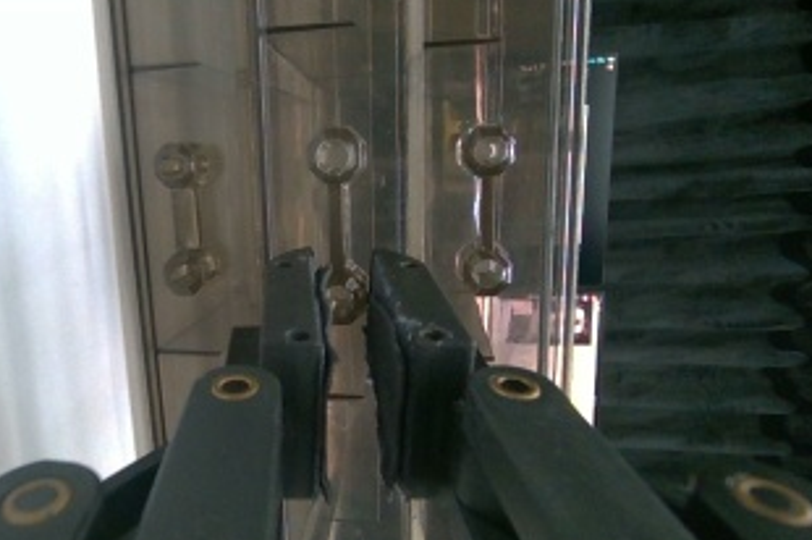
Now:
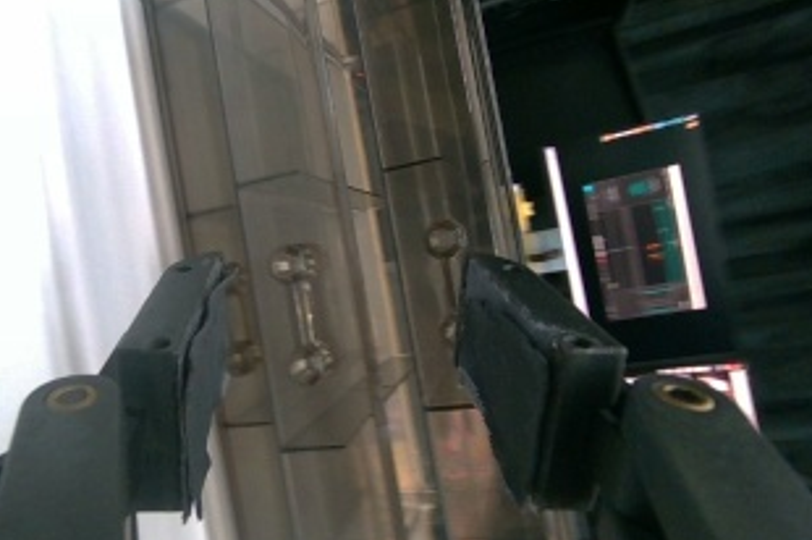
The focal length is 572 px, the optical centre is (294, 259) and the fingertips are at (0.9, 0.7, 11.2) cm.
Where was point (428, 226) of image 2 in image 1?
[472, 130]
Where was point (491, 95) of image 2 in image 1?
out of view
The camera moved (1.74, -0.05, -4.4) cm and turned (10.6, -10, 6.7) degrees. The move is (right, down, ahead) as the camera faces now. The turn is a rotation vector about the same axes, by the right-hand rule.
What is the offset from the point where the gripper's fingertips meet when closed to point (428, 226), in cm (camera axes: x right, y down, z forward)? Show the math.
In image 1: (472, 130)
Lens distortion: small
Corrected for the turn = (472, 130) rotated by (-10.6, 10, -6.7) degrees = (571, 206)
Disparity in x = 571 − 428 = 143 px
Pixels from centre = 571 − 294 = 277 px
Depth = (focal length × move right − pixels from centre × move ahead) / disparity = (572 × 1.74 − 277 × (-4.4)) / 143 = (995.28 − (-1218.8)) / 143 = 2214.08 / 143 = 15.5 cm
Right of the camera = (x − centre x) × depth / focal length = (428 − 294) × 15.5 / 572 = 3.6 cm
Down from the camera = (y − centre y) × depth / focal length = (226 − 259) × 15.5 / 572 = -0.9 cm
From the fingertips = (right, down, depth) − fingertips = (3.6, -0.9, 15.5) − (0.9, 0.7, 11.2) = (2.7, -1.6, 4.3) cm
If I closed now, would that point be between the fingertips? no
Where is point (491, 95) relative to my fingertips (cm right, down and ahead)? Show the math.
In image 1: out of view, so can't triangulate
Depth by eye ≈ 15.5 cm
Right of the camera = (x − centre x) × depth / focal length = (491 − 294) × 15.5 / 572 = 5.3 cm
Down from the camera = (y − centre y) × depth / focal length = (95 − 259) × 15.5 / 572 = -4.4 cm
From the fingertips = (right, down, depth) − fingertips = (5.3, -4.4, 15.5) − (0.9, 0.7, 11.2) = (4.4, -5.1, 4.3) cm
If I closed now, would that point be between the fingertips? no
